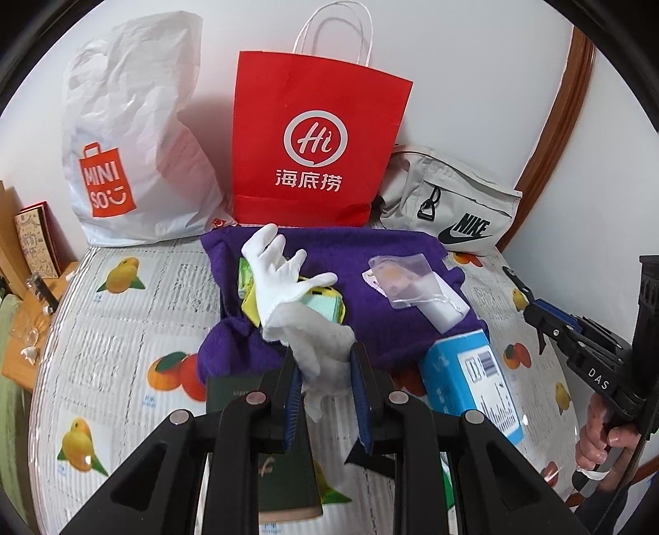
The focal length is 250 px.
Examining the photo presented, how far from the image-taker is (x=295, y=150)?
1.008ft

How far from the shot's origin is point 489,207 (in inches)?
16.19

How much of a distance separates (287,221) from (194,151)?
0.189 meters

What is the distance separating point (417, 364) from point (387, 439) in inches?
9.72

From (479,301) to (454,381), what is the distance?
24.3 centimetres

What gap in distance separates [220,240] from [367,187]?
0.753 feet

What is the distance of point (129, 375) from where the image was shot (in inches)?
7.93

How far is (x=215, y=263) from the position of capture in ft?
0.938

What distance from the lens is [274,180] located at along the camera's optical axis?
0.340 m

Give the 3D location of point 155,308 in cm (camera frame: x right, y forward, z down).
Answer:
(-21.1, 26.1, 2.8)

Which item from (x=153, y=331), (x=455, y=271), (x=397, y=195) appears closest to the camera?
(x=153, y=331)

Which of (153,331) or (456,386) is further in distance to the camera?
(153,331)

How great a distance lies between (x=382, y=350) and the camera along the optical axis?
0.288 meters

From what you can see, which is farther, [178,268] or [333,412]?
[178,268]

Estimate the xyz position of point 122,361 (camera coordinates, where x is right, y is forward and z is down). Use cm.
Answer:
(-22.8, 20.7, 8.6)

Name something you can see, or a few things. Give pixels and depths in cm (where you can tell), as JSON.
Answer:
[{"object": "blue box", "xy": [474, 379], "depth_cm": 22.6}, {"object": "purple towel", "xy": [370, 315], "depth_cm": 31.9}, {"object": "grey Nike pouch", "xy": [453, 198], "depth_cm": 38.5}, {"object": "bagged white bottle", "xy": [445, 305], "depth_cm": 30.7}, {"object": "white glove", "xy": [275, 264], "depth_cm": 26.4}, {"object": "white Miniso bag", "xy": [123, 144]}]

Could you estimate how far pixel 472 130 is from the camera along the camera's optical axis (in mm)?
411

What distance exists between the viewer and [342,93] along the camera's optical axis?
250 millimetres
